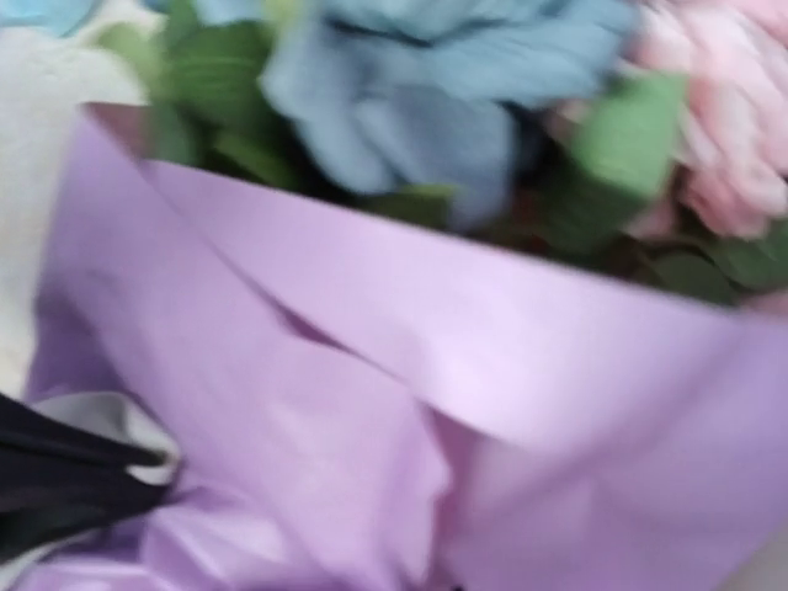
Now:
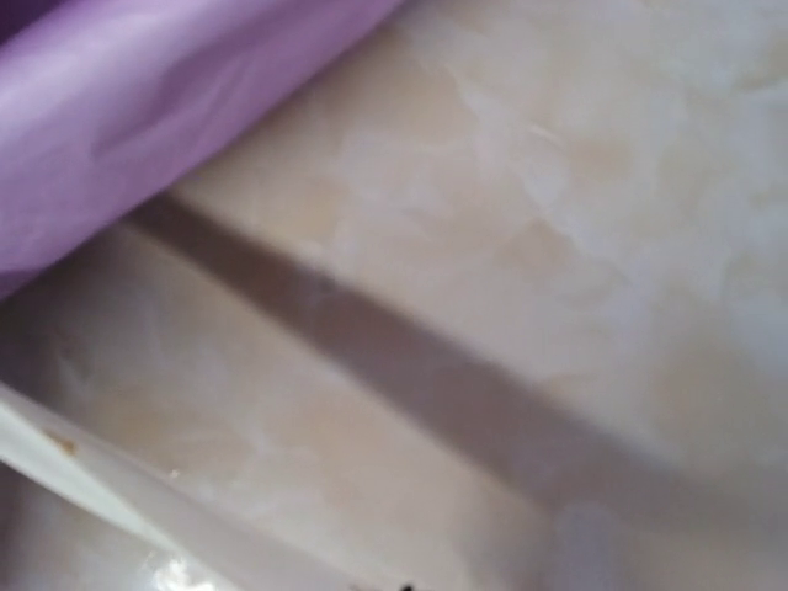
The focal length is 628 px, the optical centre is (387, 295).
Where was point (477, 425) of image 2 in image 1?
out of view
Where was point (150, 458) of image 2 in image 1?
out of view
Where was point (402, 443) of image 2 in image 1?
out of view
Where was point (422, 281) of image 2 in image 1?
out of view
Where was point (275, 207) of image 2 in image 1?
out of view
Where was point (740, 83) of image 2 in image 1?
out of view
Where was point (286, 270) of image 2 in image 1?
out of view
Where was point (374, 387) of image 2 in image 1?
out of view
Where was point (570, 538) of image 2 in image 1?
out of view
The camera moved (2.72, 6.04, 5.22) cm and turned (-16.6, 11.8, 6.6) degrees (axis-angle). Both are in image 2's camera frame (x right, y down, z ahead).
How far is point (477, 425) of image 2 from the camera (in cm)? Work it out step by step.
Same point in image 1: out of view, so can't triangulate
Estimated depth ≈ 11.7 cm
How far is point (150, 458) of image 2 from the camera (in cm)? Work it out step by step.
Same point in image 1: out of view, so can't triangulate
Estimated depth ≈ 13.3 cm
